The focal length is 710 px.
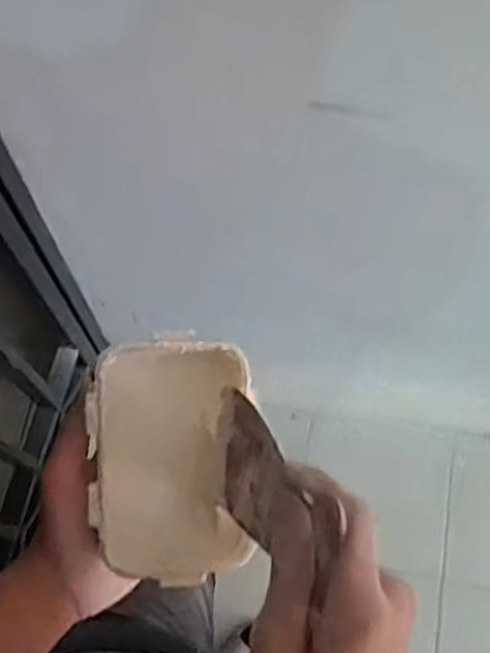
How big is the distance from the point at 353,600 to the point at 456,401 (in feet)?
4.146

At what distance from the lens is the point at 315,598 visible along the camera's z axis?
0.333 meters

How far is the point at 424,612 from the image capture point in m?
1.434

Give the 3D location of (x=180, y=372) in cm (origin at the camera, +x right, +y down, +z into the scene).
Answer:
(-4.3, 3.1, 47.1)

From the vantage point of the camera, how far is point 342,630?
318 mm

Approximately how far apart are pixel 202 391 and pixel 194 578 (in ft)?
0.389

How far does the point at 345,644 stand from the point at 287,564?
0.141 ft

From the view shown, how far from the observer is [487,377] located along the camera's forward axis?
4.980ft

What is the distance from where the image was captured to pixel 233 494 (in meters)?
0.412

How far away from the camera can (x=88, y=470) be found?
0.421m

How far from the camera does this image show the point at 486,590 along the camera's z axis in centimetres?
154.9

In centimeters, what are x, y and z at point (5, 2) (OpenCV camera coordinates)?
(-21.8, -29.4, 63.6)

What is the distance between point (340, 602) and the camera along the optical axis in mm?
318

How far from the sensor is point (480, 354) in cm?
150.2

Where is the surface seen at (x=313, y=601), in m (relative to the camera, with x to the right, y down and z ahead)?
(0.031, 0.128, 0.333)

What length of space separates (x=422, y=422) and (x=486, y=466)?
0.724ft

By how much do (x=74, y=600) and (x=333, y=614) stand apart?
0.191 m
